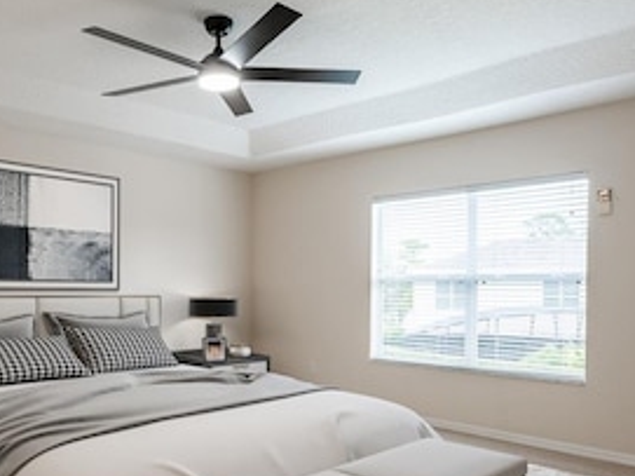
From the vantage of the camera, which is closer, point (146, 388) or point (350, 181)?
point (146, 388)

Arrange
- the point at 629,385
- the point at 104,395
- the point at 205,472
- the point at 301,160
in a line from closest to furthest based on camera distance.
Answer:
the point at 205,472, the point at 104,395, the point at 629,385, the point at 301,160

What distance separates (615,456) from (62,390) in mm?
3612

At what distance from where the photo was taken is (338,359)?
5844mm

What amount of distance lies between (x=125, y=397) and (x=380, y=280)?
121 inches

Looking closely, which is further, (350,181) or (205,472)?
(350,181)

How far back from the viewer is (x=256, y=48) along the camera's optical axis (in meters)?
2.98

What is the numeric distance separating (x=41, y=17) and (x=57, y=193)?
5.96 ft

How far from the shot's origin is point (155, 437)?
8.19 feet

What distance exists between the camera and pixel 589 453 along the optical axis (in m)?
4.46

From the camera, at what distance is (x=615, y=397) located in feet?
14.4

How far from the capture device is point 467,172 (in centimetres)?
517

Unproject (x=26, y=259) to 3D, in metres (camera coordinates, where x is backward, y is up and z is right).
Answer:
(-4.57, -0.17, -2.24)

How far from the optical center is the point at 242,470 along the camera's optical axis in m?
2.45

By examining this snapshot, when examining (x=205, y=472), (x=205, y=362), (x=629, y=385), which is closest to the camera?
(x=205, y=472)

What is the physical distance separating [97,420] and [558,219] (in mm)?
3547

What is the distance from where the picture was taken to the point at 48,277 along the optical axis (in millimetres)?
4681

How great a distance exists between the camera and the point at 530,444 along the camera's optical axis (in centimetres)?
471

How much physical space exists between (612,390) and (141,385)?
3141 mm

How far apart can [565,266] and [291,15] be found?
2997mm

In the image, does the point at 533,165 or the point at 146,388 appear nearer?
the point at 146,388

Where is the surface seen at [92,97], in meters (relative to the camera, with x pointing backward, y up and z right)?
(-4.63, 1.03, -1.70)

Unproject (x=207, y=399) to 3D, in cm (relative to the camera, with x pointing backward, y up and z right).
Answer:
(-313, -84, -58)
